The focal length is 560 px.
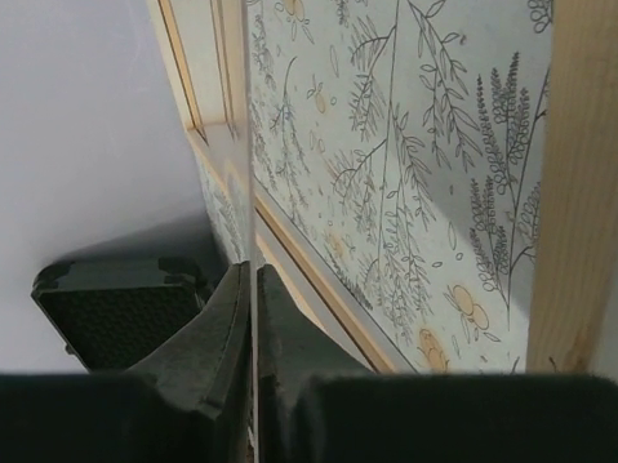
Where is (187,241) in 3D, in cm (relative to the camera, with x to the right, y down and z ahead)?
(-17.3, 1.4, 77.9)

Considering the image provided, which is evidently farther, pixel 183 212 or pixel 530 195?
pixel 183 212

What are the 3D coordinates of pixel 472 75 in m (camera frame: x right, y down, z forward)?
(0.037, -0.036, 0.131)

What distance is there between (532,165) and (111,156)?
0.56 m

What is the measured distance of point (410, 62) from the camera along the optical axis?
0.15 m

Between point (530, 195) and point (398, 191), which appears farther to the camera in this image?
point (398, 191)

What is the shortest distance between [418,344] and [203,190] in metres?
0.52

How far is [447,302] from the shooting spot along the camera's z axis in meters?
0.19

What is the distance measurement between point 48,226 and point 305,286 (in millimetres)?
433

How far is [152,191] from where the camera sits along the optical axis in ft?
2.23

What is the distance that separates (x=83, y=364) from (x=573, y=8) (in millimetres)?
861

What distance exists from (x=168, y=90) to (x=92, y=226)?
0.684 feet

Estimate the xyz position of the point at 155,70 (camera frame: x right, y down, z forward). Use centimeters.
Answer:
(-15.9, -16.6, 55.7)

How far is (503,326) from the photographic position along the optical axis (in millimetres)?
160

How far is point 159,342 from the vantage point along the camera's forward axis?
77.9cm

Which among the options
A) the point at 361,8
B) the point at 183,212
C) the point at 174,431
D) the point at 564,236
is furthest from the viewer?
the point at 183,212

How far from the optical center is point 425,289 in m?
0.20

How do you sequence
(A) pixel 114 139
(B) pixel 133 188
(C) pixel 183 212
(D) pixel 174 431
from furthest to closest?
(C) pixel 183 212
(B) pixel 133 188
(A) pixel 114 139
(D) pixel 174 431

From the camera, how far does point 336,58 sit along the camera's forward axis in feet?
0.64

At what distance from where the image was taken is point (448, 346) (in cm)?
19.8

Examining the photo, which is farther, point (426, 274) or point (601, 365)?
point (426, 274)

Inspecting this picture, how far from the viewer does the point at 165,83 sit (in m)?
0.57

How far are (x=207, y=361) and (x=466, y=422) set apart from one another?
0.182 feet
